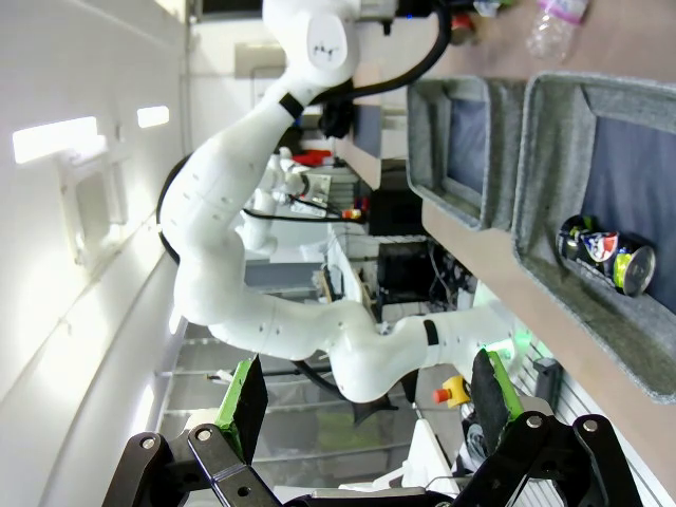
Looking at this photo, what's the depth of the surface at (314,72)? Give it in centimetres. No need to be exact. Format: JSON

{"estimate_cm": 47}

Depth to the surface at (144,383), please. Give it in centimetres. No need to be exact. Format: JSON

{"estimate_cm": 315}

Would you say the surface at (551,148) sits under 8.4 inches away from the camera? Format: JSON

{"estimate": false}

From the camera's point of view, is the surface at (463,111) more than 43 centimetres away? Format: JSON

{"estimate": true}

